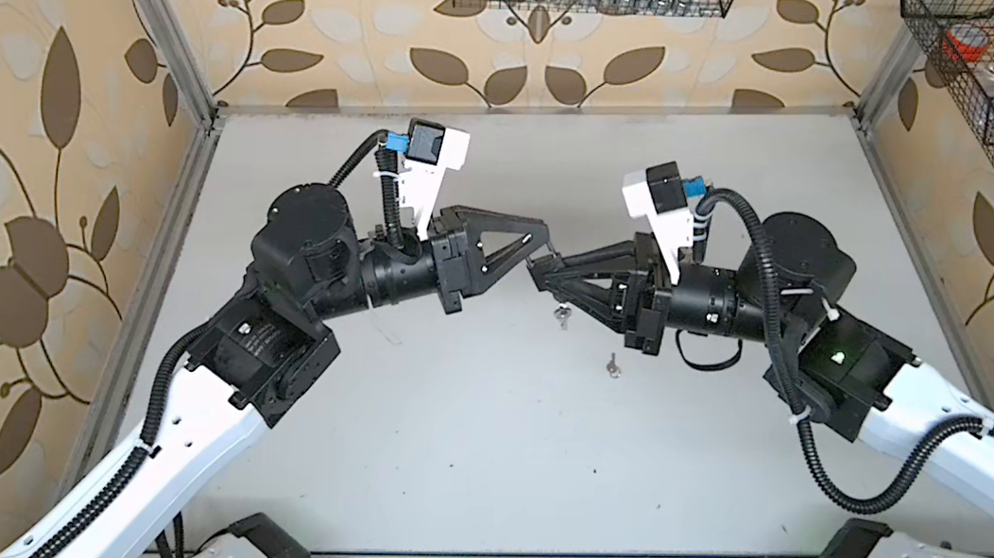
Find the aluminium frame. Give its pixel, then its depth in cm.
(195, 160), 123.1 cm
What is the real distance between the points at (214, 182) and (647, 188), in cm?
84.5
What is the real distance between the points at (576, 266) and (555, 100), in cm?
70.6
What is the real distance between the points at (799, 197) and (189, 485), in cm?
96.9
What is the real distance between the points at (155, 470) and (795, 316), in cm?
45.7
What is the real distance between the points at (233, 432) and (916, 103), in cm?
114.8
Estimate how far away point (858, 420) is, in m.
0.51
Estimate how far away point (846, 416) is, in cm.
51.5
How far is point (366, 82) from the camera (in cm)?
121.9
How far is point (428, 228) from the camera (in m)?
0.54
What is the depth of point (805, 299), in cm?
50.6
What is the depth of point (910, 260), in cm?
103.6
